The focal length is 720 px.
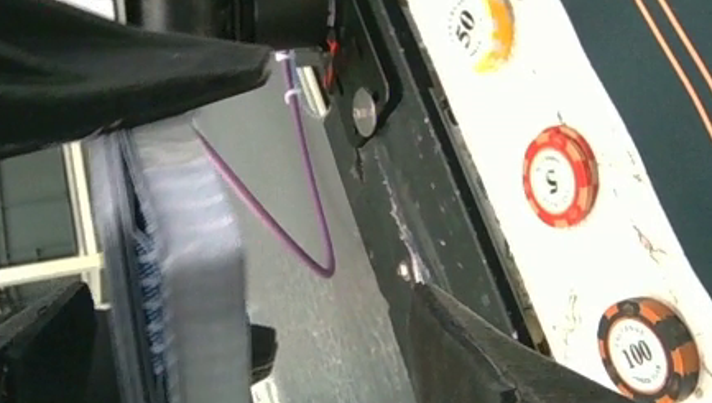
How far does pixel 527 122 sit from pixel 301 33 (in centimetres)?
18.8

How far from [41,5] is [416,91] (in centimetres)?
28.5

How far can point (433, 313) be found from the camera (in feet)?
0.41

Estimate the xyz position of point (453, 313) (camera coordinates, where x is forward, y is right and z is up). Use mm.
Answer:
(123, 16, -19)

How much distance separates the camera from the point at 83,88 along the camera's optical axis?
0.11 m

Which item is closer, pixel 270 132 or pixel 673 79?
pixel 673 79

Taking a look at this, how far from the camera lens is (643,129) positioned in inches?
10.29

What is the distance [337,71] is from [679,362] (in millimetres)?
288

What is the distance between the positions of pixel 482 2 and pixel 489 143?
6.8 cm

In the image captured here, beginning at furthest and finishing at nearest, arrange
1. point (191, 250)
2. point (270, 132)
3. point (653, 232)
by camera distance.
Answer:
point (270, 132) > point (653, 232) > point (191, 250)

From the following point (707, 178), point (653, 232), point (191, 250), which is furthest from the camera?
point (653, 232)

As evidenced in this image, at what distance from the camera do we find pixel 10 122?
0.348 ft

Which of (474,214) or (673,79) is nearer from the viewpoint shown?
(673,79)

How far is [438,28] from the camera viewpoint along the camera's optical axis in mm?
375

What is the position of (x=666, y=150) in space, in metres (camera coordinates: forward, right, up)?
(0.253, 0.104, 0.017)

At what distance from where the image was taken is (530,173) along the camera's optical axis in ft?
1.03

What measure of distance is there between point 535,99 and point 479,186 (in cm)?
6.7

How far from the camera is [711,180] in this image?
240 millimetres

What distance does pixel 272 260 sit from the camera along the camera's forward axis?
0.71 m

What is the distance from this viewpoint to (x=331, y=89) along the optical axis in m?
0.49

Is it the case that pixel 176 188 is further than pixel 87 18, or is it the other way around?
pixel 87 18

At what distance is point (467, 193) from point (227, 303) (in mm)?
295

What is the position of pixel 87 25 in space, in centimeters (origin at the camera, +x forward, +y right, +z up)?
(13.6, -5.3, 3.5)
